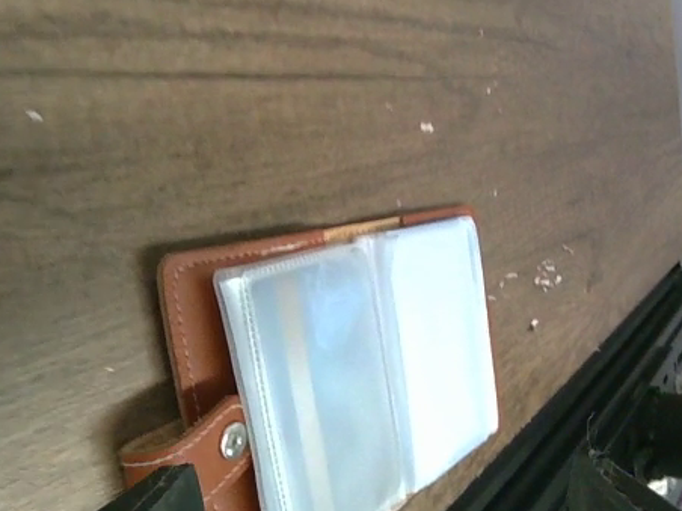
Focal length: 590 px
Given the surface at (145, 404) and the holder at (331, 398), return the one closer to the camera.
the surface at (145, 404)
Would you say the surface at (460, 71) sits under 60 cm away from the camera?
yes
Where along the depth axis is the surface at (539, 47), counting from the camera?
33.3 cm
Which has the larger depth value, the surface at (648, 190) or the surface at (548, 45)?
the surface at (648, 190)
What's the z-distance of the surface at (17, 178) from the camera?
13.0 cm
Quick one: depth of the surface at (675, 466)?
39.4 cm
